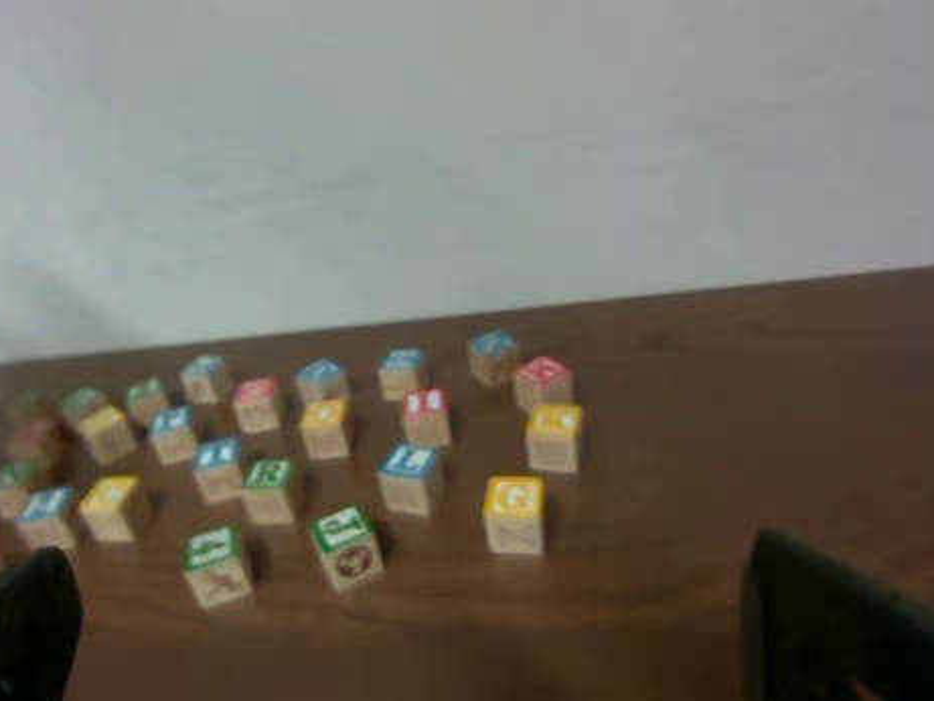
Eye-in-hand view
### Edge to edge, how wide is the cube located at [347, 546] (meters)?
Close to 0.031 meters.

